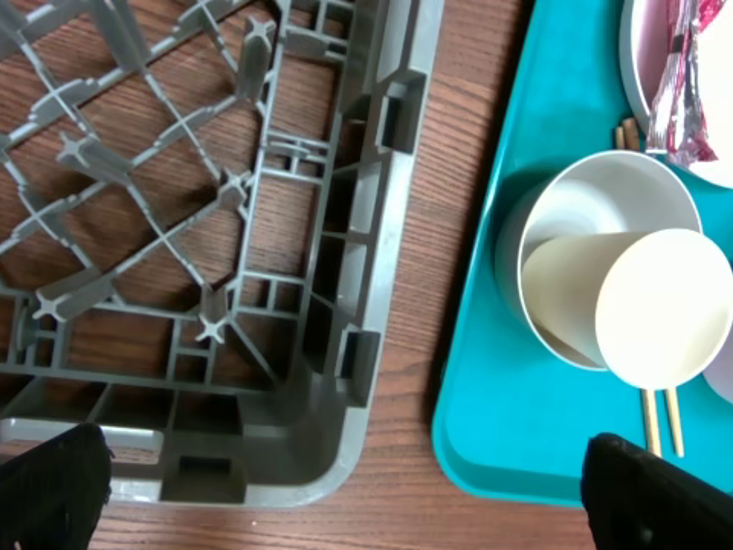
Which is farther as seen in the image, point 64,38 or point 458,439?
point 458,439

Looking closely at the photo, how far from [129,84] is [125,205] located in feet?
0.194

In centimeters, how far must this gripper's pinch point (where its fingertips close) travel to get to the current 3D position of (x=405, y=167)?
11.2

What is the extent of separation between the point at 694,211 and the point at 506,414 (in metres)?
0.161

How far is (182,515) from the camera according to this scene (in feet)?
0.886

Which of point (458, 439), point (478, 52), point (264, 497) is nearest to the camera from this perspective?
point (264, 497)

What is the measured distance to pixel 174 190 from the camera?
0.821ft

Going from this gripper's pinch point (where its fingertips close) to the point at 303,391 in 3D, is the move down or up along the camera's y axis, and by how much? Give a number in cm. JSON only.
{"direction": "down", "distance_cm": 2.1}

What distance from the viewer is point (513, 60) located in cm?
29.7

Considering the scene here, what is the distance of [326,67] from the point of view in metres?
0.263

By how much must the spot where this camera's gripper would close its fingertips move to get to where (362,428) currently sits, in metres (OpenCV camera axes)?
(0.003, 0.023, 0.090)

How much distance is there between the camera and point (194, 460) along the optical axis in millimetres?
189

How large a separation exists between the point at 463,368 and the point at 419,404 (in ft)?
0.114

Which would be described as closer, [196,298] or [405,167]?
[405,167]

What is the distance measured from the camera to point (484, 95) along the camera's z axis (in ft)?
0.965

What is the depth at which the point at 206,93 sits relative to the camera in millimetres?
250

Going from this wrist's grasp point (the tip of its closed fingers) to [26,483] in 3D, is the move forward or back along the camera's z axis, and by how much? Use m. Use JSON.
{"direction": "back", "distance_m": 0.025}

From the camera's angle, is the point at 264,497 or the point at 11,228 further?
the point at 11,228

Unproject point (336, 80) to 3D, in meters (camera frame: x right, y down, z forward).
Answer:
(-0.016, -0.104, 0.265)

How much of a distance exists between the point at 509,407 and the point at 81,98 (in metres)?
0.294

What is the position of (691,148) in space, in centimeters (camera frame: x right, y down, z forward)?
(19.2, -7.5, 29.8)

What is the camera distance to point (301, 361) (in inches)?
9.73

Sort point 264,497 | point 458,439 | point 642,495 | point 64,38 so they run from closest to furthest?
1. point 642,495
2. point 264,497
3. point 64,38
4. point 458,439

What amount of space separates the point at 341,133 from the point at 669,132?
0.646ft

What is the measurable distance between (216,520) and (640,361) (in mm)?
239

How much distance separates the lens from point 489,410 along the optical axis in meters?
0.317

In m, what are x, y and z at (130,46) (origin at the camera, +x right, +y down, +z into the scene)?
(-0.097, -0.094, 0.199)
